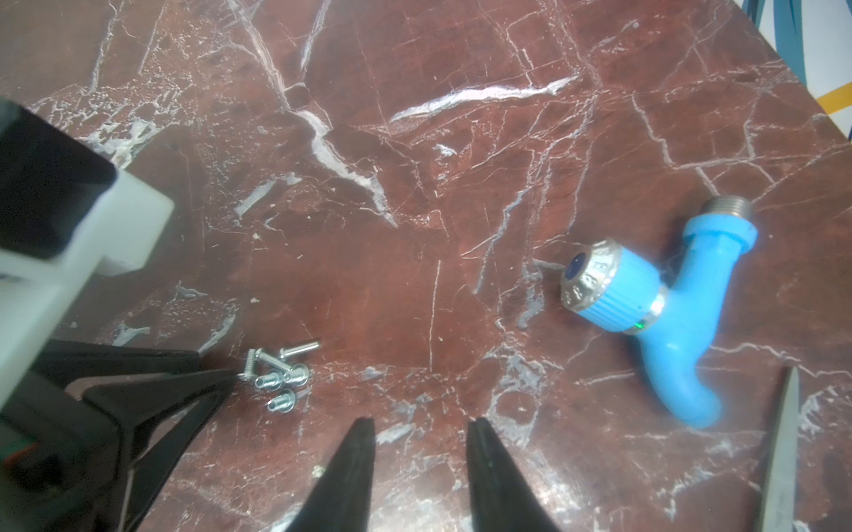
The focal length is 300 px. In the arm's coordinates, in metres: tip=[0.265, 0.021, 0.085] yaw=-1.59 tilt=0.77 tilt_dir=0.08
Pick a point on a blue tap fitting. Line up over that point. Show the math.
Blue tap fitting: at (617, 292)
Where the gripper would land: (433, 402)
Offset right in the image ≈ 0.086 m
Offset up in the image ≈ 0.050 m
Image right, in the arm's axes = (cos(yaw), sin(yaw)) = (cos(-1.59), sin(-1.59)) = (-0.019, -1.000)
Image up, in the arm's axes = (-sin(yaw), cos(yaw)) = (1.000, -0.019)
Move = offset right × image right + offset up × image up = 0.086 × (-0.019, -1.000) + 0.050 × (1.000, -0.019) = (0.048, -0.087) m
Target = tip + move = (0.265, 0.021) + (0.048, -0.087) = (0.313, -0.066) m
Length of the move = √(0.048² + (-0.087)²) = 0.099 m
Lined up already (within 0.02 m)? 0.099 ≥ 0.02, so no
